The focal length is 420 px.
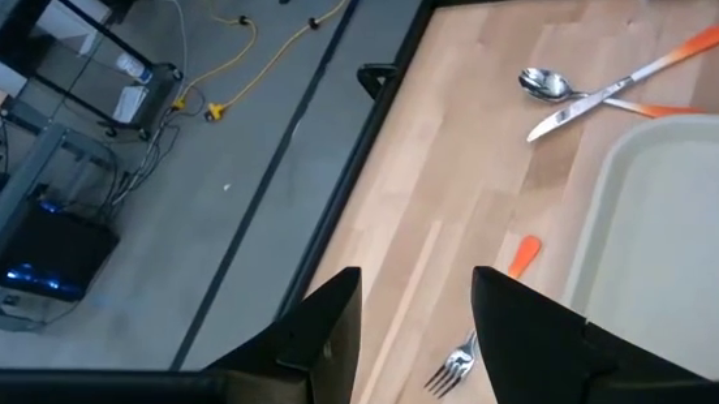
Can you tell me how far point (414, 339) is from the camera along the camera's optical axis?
49.0 centimetres

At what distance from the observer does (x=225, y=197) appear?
237.8 centimetres

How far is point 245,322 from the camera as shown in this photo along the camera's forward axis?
6.195ft

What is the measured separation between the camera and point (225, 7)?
3.51 meters

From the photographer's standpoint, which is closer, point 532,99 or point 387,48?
point 532,99

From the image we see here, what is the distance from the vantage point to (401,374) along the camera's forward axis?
47.9cm

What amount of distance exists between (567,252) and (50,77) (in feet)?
13.23

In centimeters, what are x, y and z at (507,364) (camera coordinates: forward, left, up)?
(7.8, -2.8, -3.1)

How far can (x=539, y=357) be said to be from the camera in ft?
0.22

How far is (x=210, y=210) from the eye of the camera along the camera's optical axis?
7.886 ft

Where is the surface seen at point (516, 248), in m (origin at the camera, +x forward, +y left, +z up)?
(0.476, -0.179, -0.053)

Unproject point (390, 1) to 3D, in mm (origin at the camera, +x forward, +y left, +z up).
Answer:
(2409, -175, 1134)

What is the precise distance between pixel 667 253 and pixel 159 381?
478 millimetres

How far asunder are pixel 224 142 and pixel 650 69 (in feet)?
8.06

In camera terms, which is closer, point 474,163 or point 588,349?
point 588,349

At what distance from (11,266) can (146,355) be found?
1.08 m

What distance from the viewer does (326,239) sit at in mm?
624

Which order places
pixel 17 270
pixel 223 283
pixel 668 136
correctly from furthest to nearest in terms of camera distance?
pixel 17 270
pixel 223 283
pixel 668 136

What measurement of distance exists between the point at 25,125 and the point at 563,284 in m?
3.39

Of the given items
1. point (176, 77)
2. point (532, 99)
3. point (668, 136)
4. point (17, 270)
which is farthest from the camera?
point (176, 77)

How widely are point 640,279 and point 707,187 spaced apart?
0.369ft

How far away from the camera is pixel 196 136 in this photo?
2848mm
